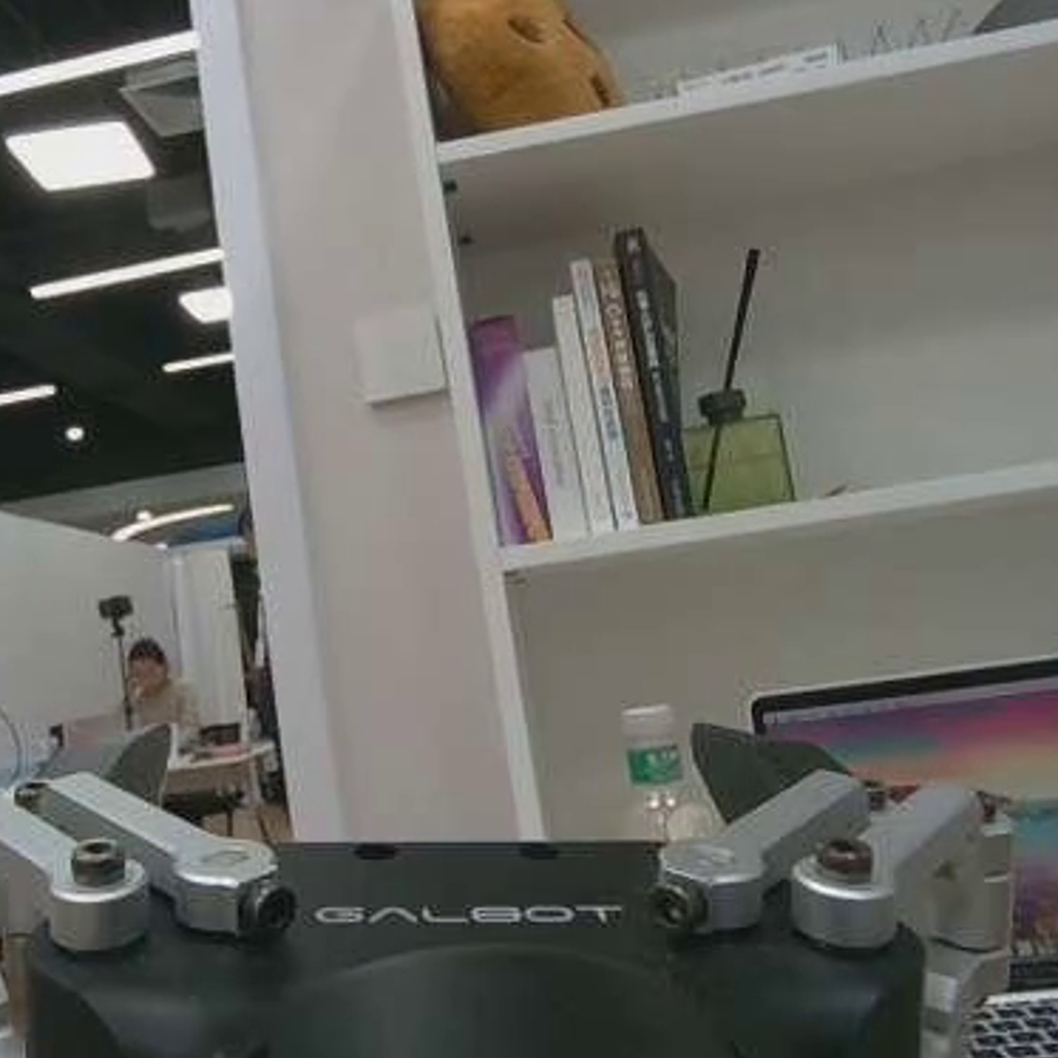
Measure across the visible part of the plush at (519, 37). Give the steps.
True span ~ 13.6 cm
Edge pixels: (430, 60), (573, 24)
Span in the image = sqrt((573 - 430)**2 + (60 - 24)**2) = 147 px
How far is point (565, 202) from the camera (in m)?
1.050
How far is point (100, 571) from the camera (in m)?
6.310
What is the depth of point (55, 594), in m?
5.898
